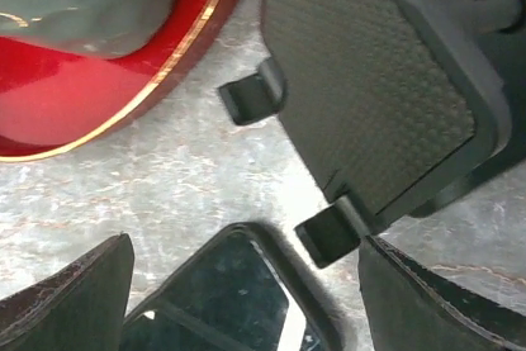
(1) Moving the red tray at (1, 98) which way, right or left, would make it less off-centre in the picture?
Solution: Right.
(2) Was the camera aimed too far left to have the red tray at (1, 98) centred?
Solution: No.
